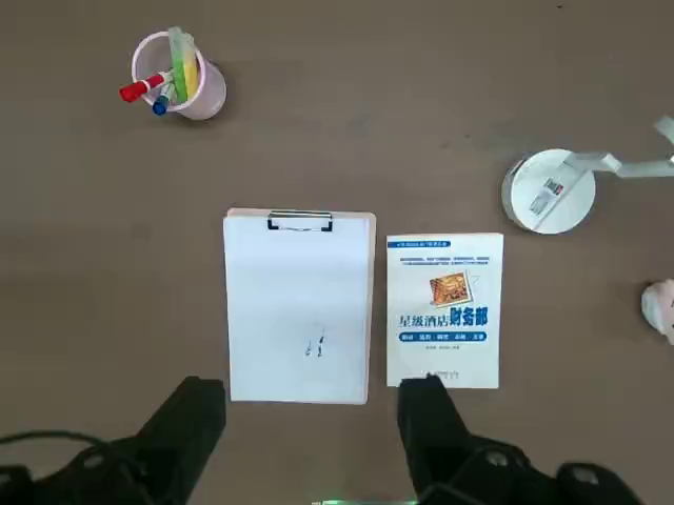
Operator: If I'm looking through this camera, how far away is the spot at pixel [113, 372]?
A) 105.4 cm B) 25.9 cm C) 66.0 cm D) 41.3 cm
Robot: C)
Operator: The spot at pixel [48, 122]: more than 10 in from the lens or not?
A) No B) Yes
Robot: B)
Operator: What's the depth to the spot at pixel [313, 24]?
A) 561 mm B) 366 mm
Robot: A)
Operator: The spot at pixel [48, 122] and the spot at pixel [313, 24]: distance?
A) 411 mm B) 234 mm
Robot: A)
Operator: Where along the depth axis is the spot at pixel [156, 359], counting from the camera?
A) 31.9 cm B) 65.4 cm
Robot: B)
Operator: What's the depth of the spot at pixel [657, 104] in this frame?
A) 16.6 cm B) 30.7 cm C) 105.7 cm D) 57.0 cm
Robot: D)
